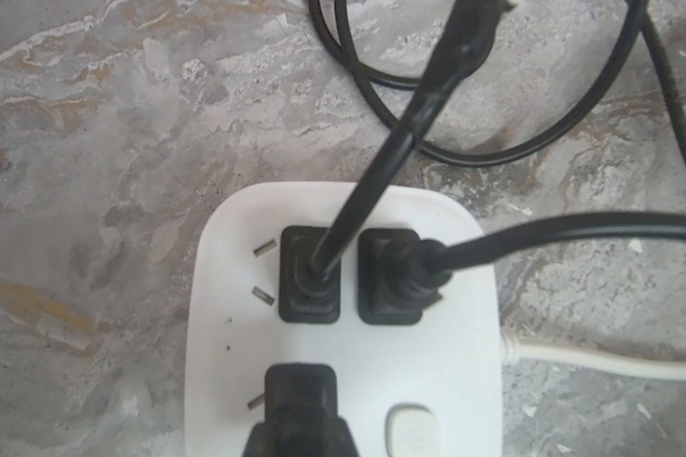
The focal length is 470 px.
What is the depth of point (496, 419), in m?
0.141
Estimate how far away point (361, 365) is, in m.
0.134
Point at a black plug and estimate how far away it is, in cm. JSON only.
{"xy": [397, 281], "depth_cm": 12.2}
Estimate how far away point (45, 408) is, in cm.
15.6
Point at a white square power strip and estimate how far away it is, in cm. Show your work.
Position in the image: (419, 376)
Edge pixels: (187, 348), (500, 366)
Span in pixels = √((500 − 187)² + (366 − 348)²) = 314 px
Physical span ≈ 9.4 cm
Distance = focal length × physical span ÷ span in pixels = 470 × 9.4 ÷ 314 = 14.1 cm
